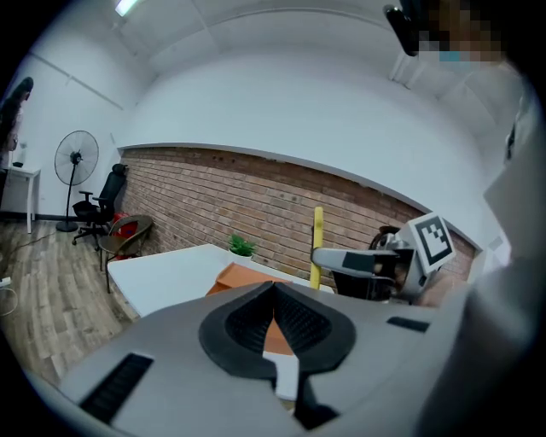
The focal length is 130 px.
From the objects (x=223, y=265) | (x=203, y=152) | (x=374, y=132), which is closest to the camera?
(x=223, y=265)

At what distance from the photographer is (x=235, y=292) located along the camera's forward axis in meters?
0.09

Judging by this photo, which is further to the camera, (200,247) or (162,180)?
(162,180)

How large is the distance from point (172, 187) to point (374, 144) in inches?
68.36

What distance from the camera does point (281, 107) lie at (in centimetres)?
78.2

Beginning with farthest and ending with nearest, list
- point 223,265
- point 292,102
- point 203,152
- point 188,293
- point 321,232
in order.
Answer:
point 203,152 > point 292,102 > point 223,265 > point 188,293 > point 321,232

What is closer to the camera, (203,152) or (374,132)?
(374,132)

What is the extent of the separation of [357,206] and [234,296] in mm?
966

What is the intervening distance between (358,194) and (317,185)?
0.30m

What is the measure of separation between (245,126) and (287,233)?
83.4 centimetres

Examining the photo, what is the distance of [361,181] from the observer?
736 millimetres

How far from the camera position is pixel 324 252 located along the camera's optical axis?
174mm

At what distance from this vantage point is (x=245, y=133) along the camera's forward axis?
81.1 centimetres

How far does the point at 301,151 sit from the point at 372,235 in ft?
2.51

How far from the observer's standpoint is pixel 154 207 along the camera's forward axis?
1090 mm

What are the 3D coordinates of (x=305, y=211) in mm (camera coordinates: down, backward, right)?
(-48, -861, 218)

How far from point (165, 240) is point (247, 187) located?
1.00 meters

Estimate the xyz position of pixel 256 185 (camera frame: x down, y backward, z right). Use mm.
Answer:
(-239, -920, -128)

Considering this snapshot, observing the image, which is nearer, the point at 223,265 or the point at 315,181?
the point at 223,265

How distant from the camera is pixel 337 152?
718 mm

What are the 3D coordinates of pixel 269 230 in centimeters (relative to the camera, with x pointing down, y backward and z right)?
(8.8, -89.1, -3.3)

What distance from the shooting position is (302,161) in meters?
0.78

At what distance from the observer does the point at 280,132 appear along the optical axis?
0.78 meters
